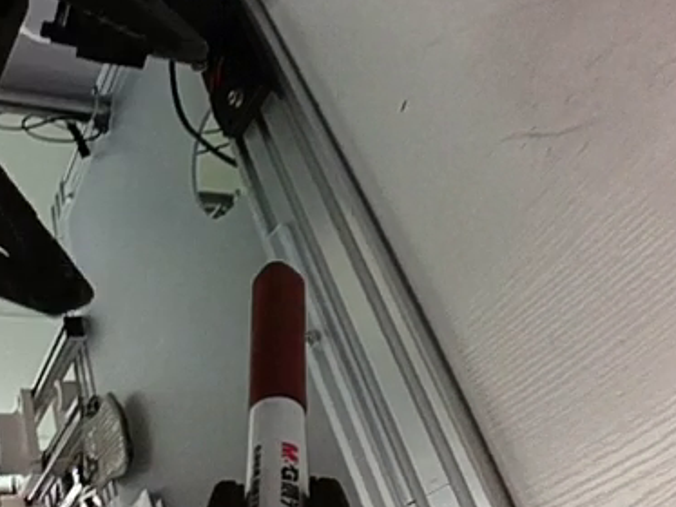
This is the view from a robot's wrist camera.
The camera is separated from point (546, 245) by 29 cm.
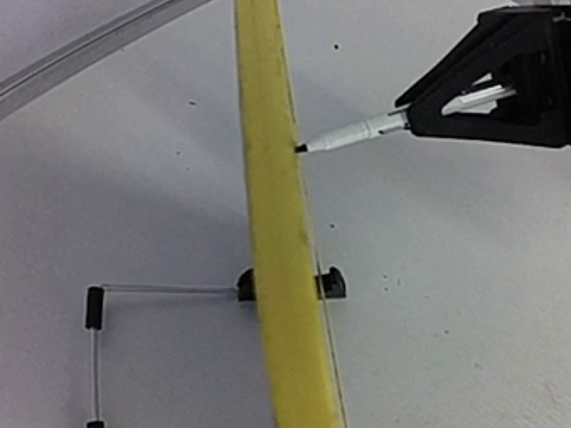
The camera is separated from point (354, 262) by 42 cm.
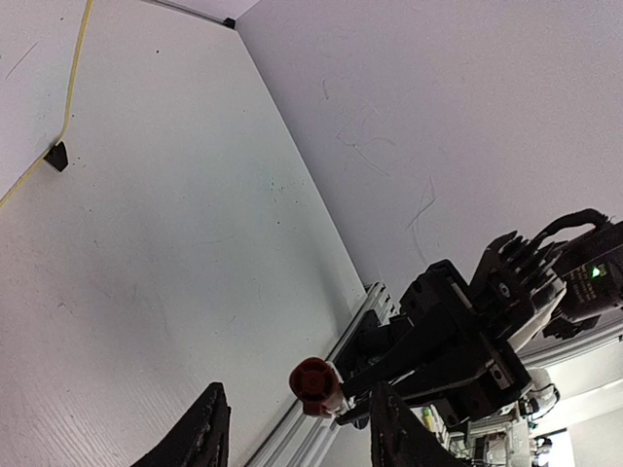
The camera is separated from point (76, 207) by 27 cm.
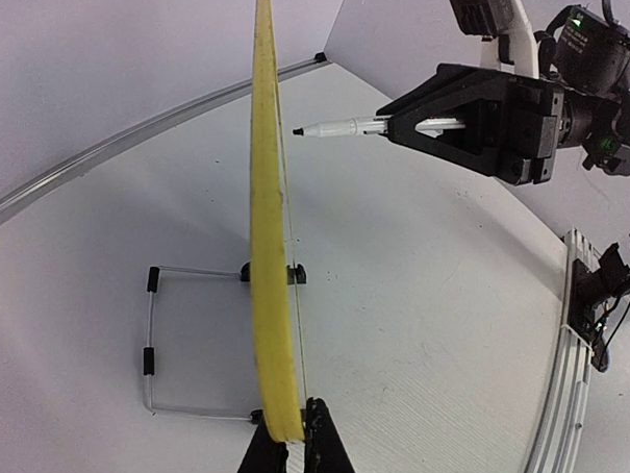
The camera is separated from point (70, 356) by 28 cm.
